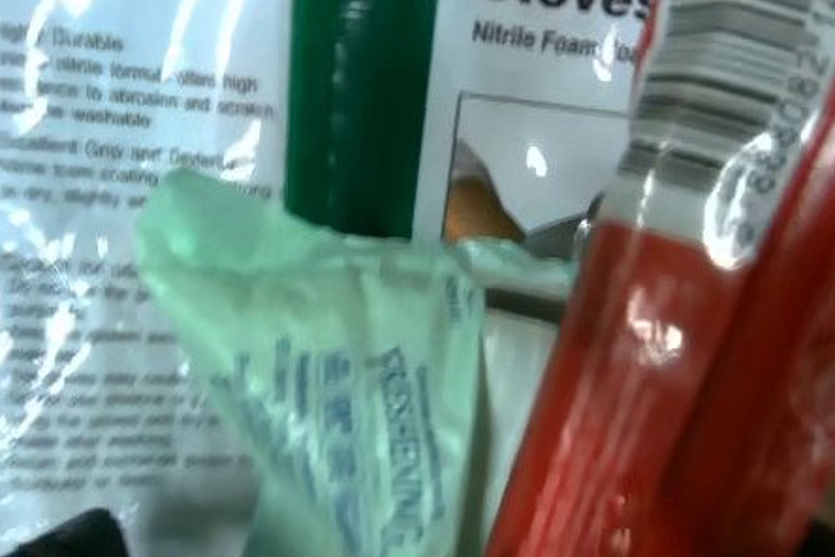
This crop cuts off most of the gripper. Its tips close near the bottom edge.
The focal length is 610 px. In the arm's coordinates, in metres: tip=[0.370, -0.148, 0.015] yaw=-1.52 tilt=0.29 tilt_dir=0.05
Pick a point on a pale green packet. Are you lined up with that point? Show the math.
Pale green packet: at (324, 318)
Where the gripper would land: (434, 542)
Gap right in the picture ≈ -0.012 m
Gap up in the picture ≈ 0.039 m
Picture right, in the arm's axes = (cos(yaw), sin(yaw)) = (cos(-1.52), sin(-1.52)) = (0.051, -0.999)
Picture up, in the arm's axes = (-sin(yaw), cos(yaw)) = (0.999, 0.051)
Move = gap right · picture right + gap up · picture up = -0.012 · (0.051, -0.999) + 0.039 · (0.999, 0.051) = (0.038, 0.014) m
Goal = tip + move = (0.370, -0.148) + (0.038, 0.014) = (0.408, -0.134) m
Length of the move = √(0.038² + 0.014²) = 0.040 m
Lined up (within 0.02 m)? 0.040 ≥ 0.02, so no
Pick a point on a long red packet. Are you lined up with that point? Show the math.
Long red packet: at (751, 168)
Where the gripper would land: (434, 542)
Gap right in the picture ≈ 0.028 m
Gap up in the picture ≈ 0.055 m
Picture right, in the arm's axes = (cos(yaw), sin(yaw)) = (cos(-1.52), sin(-1.52)) = (0.051, -0.999)
Picture up, in the arm's axes = (-sin(yaw), cos(yaw)) = (0.999, 0.051)
Move = gap right · picture right + gap up · picture up = 0.028 · (0.051, -0.999) + 0.055 · (0.999, 0.051) = (0.056, -0.025) m
Goal = tip + move = (0.370, -0.148) + (0.056, -0.025) = (0.426, -0.173) m
Length of the move = √(0.056² + (-0.025)²) = 0.061 m
Lined up (within 0.02 m)? 0.061 ≥ 0.02, so no
